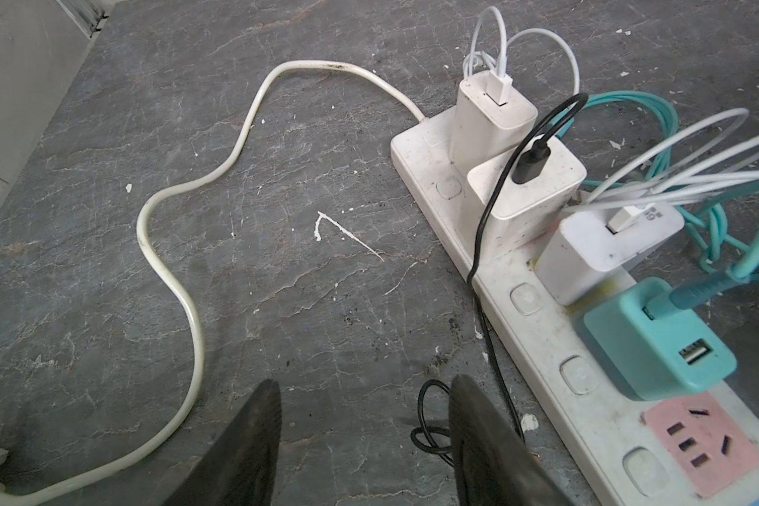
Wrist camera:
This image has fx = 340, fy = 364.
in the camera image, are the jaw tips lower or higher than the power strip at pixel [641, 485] In the camera image, the jaw tips appear higher than the power strip at pixel [641, 485].
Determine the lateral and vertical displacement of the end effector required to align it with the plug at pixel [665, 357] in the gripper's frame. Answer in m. Move the gripper 0.121 m to the right and 0.022 m down.
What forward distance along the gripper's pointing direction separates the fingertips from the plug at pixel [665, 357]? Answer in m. 0.033 m in the pointing direction.
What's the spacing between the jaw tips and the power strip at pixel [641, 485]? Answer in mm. approx 152 mm
